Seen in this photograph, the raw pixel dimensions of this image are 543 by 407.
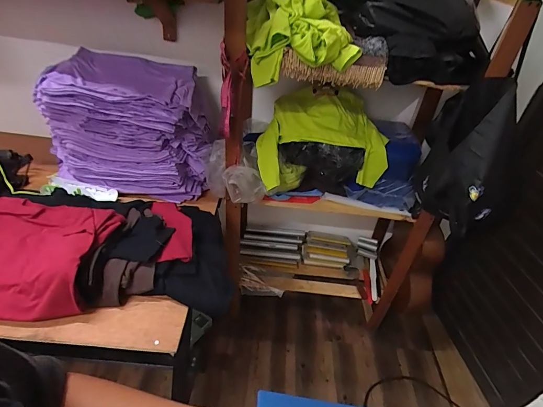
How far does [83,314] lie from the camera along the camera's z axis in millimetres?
817

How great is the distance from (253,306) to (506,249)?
1282 millimetres

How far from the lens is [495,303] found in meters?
1.603

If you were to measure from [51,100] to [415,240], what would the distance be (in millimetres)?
1388

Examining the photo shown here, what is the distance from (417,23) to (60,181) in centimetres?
127.1

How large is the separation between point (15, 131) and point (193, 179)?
991mm

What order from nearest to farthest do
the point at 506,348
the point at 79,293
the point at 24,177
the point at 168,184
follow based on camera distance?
the point at 79,293
the point at 168,184
the point at 24,177
the point at 506,348

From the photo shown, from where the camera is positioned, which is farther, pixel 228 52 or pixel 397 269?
pixel 397 269

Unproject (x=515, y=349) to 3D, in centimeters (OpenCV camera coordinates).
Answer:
(113.9, 68.4, 151.6)

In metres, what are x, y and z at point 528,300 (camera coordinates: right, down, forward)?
(1.170, 0.442, 1.477)

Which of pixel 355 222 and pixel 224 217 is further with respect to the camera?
pixel 355 222

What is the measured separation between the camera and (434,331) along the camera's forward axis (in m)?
1.806

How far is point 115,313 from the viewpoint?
83.2 cm

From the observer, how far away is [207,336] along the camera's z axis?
1600mm

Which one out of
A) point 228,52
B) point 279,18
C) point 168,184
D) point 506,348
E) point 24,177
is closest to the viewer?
point 279,18

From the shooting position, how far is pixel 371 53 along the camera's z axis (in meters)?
0.913

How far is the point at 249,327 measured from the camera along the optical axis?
1.684m

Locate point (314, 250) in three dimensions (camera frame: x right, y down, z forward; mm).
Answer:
(222, 246, 1684)

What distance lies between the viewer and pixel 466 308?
1727 mm

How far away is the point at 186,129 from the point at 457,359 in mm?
1774

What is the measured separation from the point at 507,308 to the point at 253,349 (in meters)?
1.244

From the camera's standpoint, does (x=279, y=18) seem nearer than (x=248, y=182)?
Yes

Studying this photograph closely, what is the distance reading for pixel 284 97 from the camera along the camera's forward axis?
1231 mm
